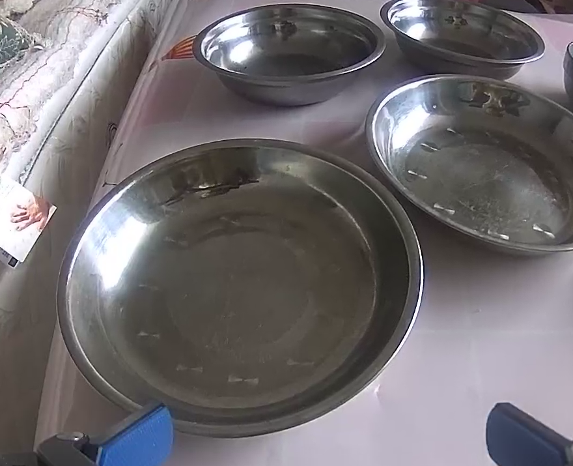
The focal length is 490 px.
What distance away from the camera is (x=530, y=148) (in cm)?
35.6

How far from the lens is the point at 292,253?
0.30 meters

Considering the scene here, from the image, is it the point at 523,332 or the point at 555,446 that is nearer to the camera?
the point at 555,446

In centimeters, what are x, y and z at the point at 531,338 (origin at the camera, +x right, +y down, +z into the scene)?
(14.3, 5.9, 25.4)

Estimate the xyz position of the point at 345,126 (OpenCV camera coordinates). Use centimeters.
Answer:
(4.7, -8.9, 39.2)

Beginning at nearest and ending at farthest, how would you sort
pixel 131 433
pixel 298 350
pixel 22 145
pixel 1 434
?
pixel 131 433 < pixel 298 350 < pixel 1 434 < pixel 22 145

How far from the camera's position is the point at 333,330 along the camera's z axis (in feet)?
0.84

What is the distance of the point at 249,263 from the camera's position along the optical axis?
29.5 centimetres

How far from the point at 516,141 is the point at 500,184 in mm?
54

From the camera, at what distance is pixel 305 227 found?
0.31 meters

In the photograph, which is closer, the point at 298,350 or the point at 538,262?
the point at 298,350

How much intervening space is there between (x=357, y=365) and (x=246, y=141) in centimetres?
16.8

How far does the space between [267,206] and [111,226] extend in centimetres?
10.1

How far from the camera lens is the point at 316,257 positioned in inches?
11.57

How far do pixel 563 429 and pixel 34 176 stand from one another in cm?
46.6

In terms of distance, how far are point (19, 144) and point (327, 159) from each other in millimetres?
247

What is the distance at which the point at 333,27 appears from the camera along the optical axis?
444mm

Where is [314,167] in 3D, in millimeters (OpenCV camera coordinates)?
(17, -42, 309)

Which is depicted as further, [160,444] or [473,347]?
[473,347]

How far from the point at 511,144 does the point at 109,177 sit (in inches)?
12.92

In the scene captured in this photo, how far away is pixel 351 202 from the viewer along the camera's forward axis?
0.973ft

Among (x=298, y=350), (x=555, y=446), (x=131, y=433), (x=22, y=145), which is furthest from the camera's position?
(x=22, y=145)

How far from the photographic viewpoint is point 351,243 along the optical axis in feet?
0.95
